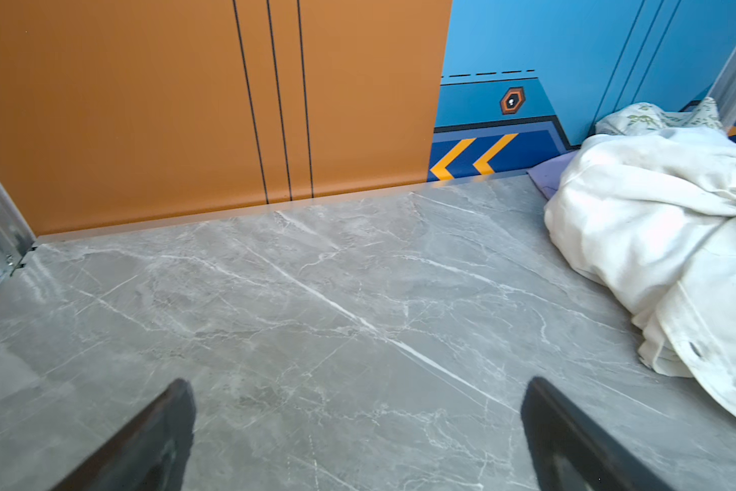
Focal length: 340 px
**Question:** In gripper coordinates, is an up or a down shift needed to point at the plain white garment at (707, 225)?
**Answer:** Down

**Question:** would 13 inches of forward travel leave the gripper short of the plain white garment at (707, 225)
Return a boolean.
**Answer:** False

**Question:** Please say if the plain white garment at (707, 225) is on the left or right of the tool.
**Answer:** Right

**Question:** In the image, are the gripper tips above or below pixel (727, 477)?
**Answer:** Above

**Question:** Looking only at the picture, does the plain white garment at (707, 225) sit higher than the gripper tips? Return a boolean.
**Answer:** True

